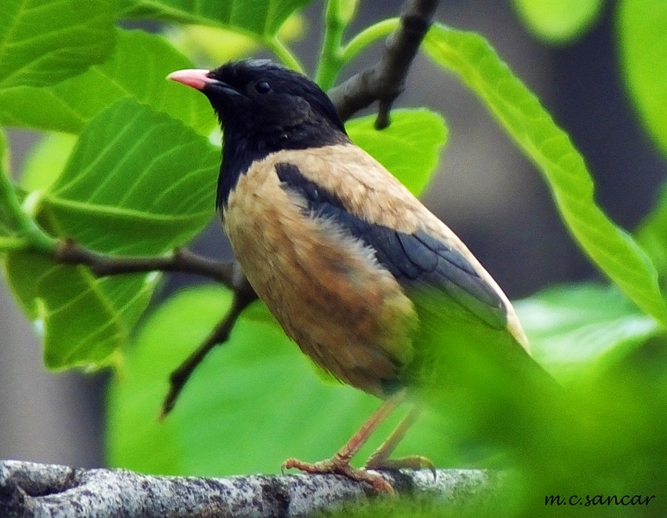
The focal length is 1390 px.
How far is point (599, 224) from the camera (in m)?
0.41
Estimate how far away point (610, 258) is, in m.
0.41
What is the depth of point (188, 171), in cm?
43.0
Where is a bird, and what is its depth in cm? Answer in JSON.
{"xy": [346, 253], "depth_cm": 48.3}
